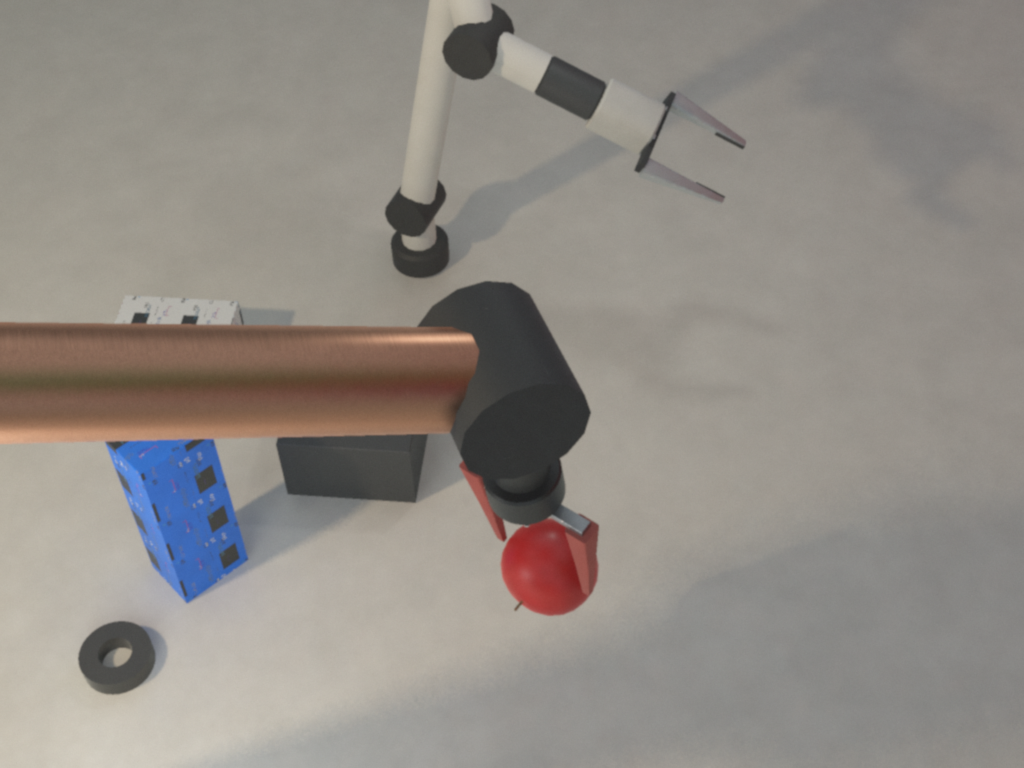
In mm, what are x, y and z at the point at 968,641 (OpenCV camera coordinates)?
(434, 245, 1357)

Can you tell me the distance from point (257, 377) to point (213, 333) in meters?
0.04

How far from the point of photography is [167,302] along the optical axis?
5.160ft

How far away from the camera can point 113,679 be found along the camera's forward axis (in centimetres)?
133.1

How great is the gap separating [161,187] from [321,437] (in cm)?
55.1

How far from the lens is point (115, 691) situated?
1.34m

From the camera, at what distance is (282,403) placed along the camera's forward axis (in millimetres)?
880

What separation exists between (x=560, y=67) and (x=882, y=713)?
680 mm

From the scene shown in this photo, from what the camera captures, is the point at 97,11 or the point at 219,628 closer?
the point at 219,628

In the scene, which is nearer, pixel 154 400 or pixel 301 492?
pixel 154 400

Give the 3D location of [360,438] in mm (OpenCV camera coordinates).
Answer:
(-151, 54, 1428)

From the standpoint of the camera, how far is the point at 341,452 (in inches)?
56.12

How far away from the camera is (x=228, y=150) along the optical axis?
1.86 m

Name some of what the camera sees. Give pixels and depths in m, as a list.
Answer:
- box (181, 510): 1.316 m

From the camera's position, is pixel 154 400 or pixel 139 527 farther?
pixel 139 527

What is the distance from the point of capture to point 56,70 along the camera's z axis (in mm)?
1979

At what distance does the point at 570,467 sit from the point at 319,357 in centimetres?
64.9

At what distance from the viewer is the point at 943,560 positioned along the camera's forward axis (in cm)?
141.8
